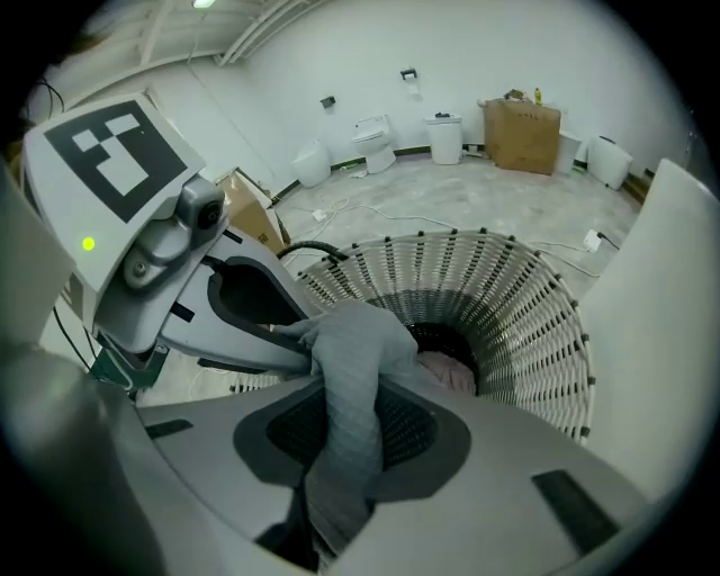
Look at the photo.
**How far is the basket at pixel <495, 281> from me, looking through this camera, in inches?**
8.5in

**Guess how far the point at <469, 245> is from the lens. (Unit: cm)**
20.6cm

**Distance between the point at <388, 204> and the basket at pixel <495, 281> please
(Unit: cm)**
111.4cm

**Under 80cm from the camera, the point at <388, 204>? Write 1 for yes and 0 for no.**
0

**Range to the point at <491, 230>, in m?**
0.699m

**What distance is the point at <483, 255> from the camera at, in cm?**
20.6cm

